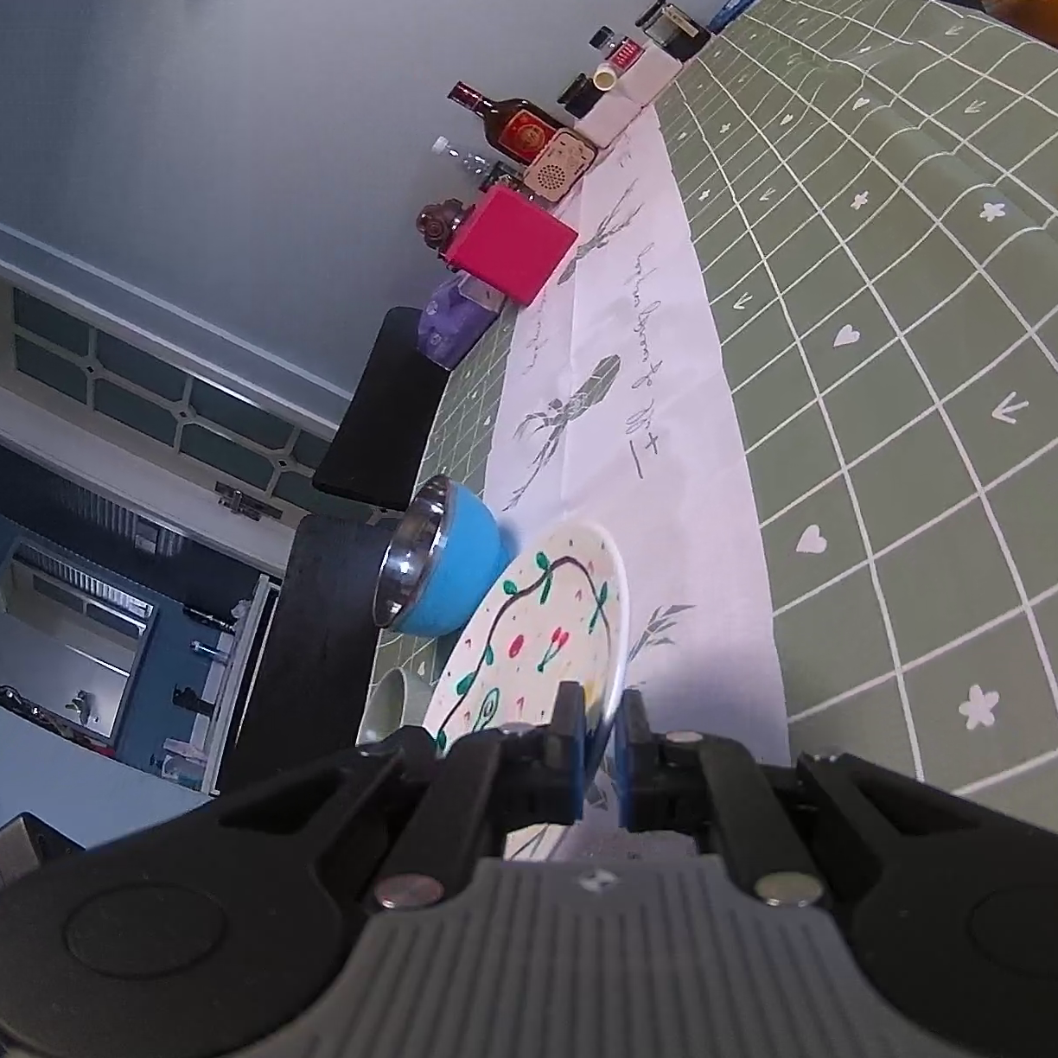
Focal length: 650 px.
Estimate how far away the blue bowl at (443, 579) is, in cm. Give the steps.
Real size ≈ 11.1 cm
Edges: (400, 632), (479, 499)
Size in the image = √((479 - 400)² + (632 - 499)²) = 155 px
Depth = focal length · real size / size in the image = 650 · 11.1 / 155 = 46.5 cm
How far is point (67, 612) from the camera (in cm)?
256.4
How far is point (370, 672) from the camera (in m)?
0.699
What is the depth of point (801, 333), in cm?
30.9
